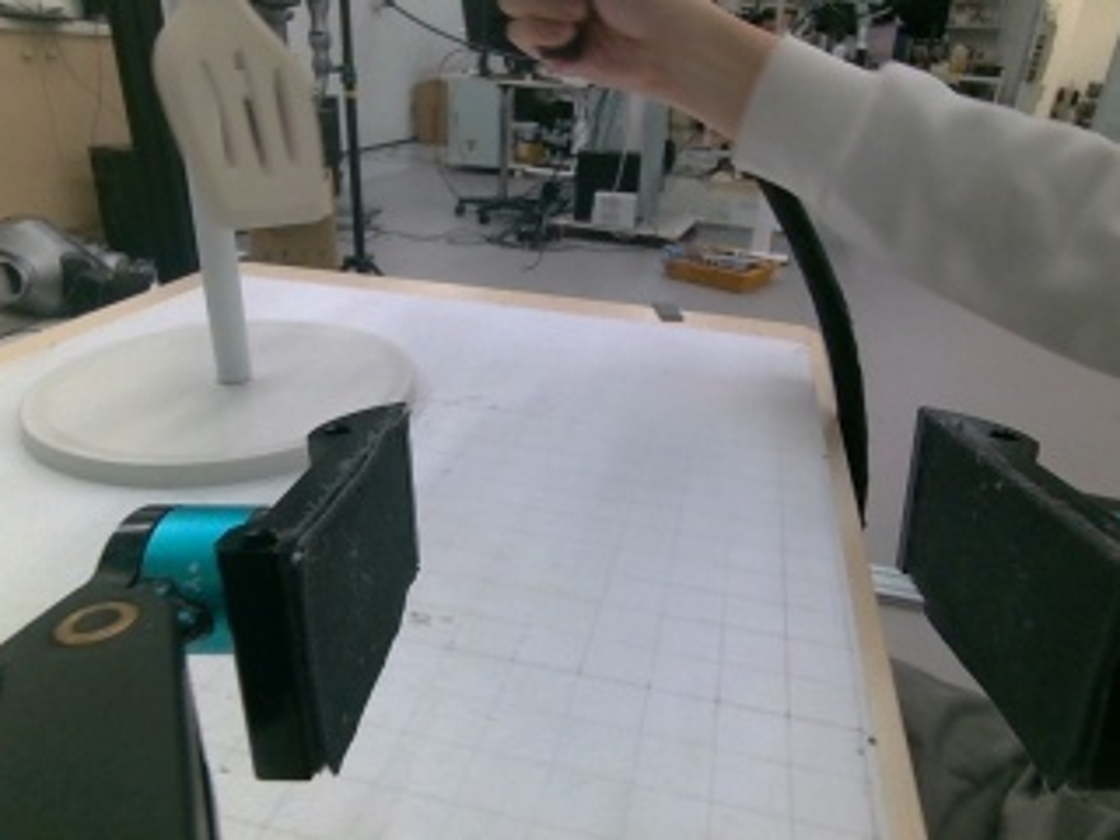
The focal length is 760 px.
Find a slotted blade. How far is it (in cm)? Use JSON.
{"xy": [232, 78], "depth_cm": 36.9}
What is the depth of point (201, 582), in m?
0.072
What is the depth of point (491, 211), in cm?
381.4
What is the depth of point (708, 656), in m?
0.278
